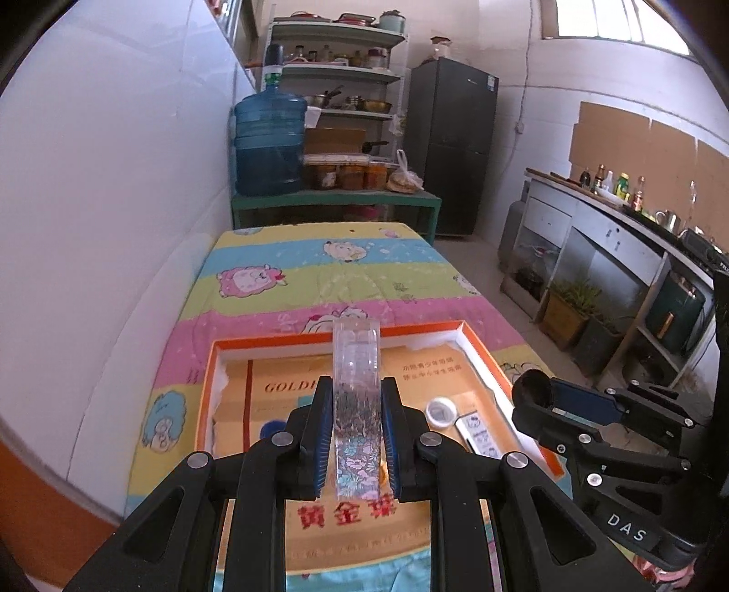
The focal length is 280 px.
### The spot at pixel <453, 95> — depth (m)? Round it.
1.50 m

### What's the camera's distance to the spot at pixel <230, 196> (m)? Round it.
0.84 m

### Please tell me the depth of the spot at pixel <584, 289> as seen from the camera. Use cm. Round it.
113 cm

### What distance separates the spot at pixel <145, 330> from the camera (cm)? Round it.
26 cm

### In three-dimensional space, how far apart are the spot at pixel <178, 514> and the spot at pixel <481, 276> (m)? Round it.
1.90 m

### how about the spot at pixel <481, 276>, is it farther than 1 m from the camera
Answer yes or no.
yes

